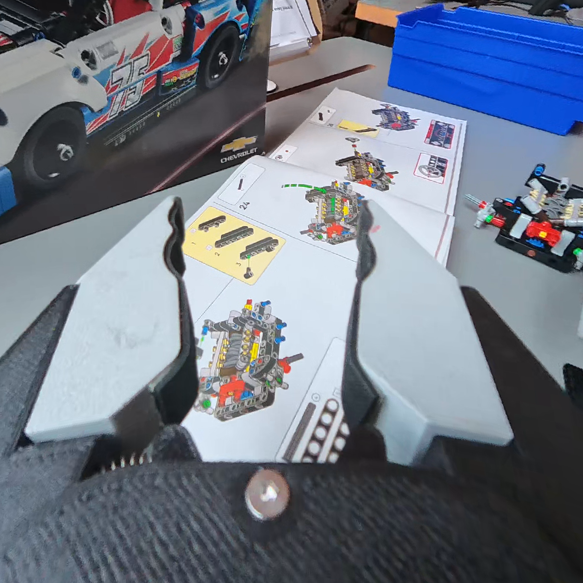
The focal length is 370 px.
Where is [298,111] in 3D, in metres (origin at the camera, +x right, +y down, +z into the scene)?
(0.008, -0.252, 0.483)

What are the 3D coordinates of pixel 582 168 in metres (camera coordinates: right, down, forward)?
(0.343, -0.149, 0.442)

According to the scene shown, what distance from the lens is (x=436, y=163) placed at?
1.329 ft

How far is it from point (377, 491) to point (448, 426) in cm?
1.9

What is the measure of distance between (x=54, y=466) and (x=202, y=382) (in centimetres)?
15.8

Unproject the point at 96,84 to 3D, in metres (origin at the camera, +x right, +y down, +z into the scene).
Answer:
(-0.140, -0.148, 0.238)

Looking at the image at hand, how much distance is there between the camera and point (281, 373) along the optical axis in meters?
0.223

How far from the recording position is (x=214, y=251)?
0.913 feet

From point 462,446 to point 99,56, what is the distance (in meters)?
0.294

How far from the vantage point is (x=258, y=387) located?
217 millimetres

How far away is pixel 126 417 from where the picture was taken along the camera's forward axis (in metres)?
0.066

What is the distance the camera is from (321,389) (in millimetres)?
220

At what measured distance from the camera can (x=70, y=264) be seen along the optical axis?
26.0 cm

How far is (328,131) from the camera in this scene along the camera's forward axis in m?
0.437

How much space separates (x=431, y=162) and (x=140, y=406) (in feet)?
1.375

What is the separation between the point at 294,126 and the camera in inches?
17.66
